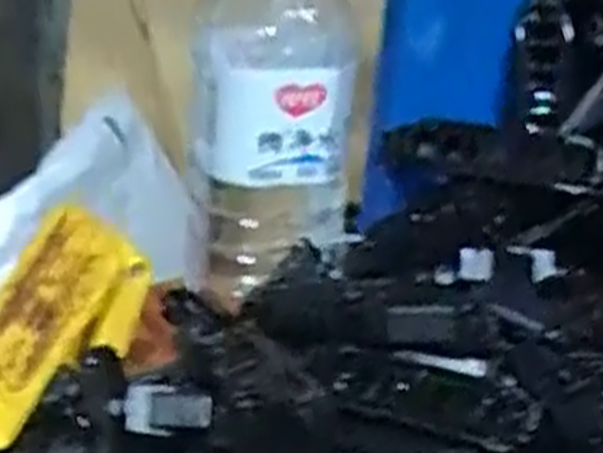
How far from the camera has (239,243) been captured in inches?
19.15

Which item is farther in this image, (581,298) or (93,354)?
(93,354)

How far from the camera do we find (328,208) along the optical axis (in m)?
0.488

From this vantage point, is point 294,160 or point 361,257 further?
point 294,160

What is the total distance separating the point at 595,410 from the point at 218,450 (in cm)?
10.7

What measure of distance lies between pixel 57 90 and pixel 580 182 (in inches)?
45.52

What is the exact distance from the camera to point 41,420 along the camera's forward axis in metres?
0.420

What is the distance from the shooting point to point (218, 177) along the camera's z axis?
1.536 ft

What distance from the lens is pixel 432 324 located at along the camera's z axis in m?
0.349

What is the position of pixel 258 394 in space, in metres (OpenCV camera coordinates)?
(-0.012, 0.049, 0.332)

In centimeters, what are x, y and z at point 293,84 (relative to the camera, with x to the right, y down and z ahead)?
(-0.3, -5.6, 45.4)

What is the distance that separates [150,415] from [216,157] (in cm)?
14.0

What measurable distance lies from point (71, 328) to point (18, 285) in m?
0.037

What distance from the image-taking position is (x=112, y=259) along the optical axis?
0.433 metres

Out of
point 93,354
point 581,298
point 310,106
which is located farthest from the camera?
point 310,106

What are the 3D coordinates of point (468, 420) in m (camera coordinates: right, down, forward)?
(0.047, 0.054, 0.318)

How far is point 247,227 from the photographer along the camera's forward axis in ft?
1.558

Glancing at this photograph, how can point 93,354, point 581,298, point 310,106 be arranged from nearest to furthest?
point 581,298
point 93,354
point 310,106

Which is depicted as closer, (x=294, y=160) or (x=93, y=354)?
(x=93, y=354)

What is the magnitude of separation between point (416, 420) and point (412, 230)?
0.269 ft

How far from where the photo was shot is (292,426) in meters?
0.323

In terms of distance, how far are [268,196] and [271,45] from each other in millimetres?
64

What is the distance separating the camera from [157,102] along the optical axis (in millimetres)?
1010
